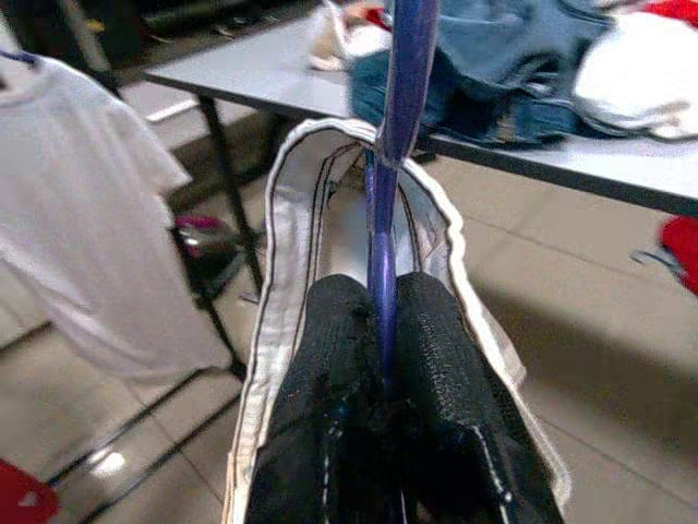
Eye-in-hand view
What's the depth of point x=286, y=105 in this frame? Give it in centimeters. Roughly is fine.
53 cm

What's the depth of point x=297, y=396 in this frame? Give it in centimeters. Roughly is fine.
6 cm

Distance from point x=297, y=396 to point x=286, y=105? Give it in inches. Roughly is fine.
20 in

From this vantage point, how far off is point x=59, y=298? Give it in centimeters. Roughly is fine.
80 cm

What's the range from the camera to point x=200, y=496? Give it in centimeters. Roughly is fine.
84 cm

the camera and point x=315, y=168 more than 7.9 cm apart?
Yes

